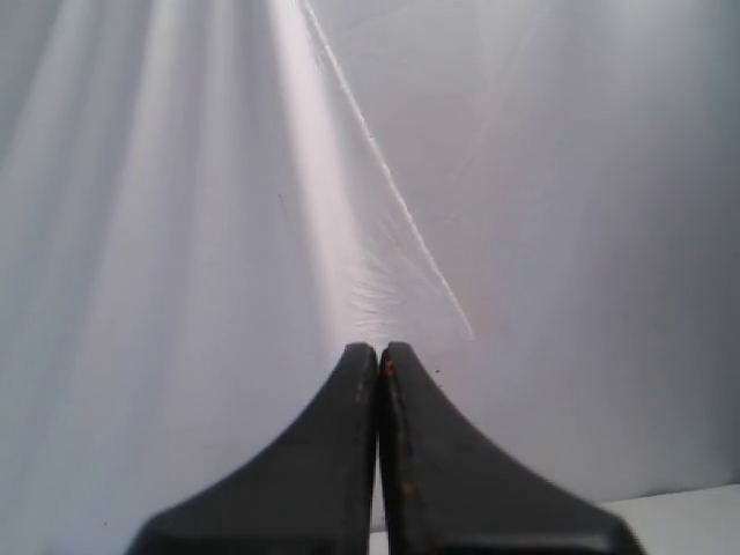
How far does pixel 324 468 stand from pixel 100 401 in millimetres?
860

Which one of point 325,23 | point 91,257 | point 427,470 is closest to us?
point 427,470

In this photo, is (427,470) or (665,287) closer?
(427,470)

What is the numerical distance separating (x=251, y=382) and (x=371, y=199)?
0.296 metres

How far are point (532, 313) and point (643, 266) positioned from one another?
0.466 feet

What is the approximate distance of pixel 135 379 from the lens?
2.633ft

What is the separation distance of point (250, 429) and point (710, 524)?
585mm

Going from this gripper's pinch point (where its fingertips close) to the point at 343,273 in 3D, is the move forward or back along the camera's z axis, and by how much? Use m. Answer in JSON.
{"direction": "forward", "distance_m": 0.586}

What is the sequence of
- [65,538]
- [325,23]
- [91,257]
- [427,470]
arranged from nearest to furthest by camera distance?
1. [427,470]
2. [325,23]
3. [91,257]
4. [65,538]

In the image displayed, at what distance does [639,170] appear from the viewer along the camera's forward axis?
2.199 feet

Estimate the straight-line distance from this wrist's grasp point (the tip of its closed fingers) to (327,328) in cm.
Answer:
60.7

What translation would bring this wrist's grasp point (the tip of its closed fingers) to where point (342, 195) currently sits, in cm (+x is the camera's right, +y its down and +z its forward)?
(-3.5, -10.6, 57.6)

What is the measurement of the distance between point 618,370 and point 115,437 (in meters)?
0.699

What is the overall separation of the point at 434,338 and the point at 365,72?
34.9cm

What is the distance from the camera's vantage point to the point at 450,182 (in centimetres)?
70.7

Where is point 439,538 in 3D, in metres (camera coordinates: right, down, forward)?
(0.006, 0.025, 0.051)

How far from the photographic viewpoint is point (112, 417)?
822mm

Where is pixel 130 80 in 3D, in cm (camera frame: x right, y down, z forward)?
(-29.0, -21.1, 69.5)

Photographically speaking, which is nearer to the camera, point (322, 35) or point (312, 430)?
point (312, 430)

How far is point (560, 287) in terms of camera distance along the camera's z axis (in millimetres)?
717

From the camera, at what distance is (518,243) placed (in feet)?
2.339

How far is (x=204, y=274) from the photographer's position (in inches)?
29.28

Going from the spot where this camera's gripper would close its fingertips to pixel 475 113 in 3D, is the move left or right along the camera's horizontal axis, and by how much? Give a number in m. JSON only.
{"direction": "right", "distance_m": 0.124}

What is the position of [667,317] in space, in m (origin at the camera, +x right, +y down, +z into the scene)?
(0.363, 0.076, 0.703)

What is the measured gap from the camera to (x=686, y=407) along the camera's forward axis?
0.723 meters

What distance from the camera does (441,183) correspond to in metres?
0.709

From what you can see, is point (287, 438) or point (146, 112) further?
point (146, 112)
